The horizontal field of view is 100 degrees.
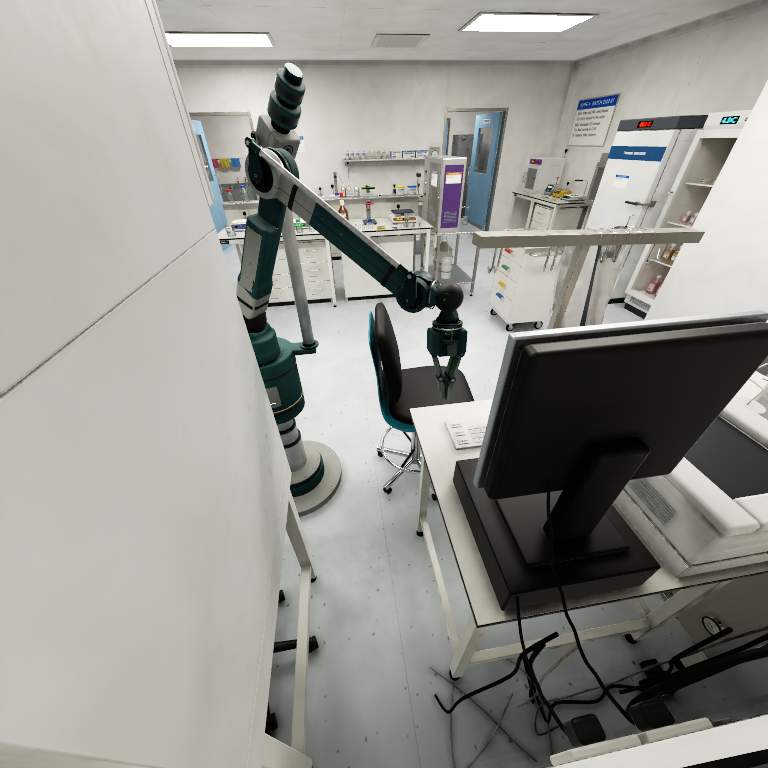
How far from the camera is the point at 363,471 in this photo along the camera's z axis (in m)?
2.09

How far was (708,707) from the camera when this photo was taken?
1202mm

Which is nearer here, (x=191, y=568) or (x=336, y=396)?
(x=191, y=568)

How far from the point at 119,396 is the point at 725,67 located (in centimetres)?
574.4

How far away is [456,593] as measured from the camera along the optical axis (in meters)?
1.52

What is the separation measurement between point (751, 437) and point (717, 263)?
2.72 m

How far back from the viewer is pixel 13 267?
0.806 ft

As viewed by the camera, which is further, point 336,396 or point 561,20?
point 561,20

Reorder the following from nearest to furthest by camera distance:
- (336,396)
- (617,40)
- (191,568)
(191,568) → (336,396) → (617,40)

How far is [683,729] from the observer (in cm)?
37.3

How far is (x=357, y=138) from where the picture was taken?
5.32 m

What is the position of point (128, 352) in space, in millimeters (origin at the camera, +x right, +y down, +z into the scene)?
(-291, -36, 365)

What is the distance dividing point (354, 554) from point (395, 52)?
6.08m

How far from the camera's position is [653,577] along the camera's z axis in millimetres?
743

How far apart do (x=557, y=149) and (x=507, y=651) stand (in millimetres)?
7396

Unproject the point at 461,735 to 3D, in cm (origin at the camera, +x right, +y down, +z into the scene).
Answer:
(28.1, 127.4, 115.9)

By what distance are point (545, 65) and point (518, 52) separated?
952 millimetres

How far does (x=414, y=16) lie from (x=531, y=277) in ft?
9.15

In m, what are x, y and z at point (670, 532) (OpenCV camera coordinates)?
(0.660, 0.342, 0.736)

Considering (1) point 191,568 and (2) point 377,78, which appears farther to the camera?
(2) point 377,78

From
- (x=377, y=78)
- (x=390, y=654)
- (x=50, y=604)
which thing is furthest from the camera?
(x=377, y=78)

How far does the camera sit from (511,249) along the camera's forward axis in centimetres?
322.1

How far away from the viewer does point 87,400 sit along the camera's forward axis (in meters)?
0.30
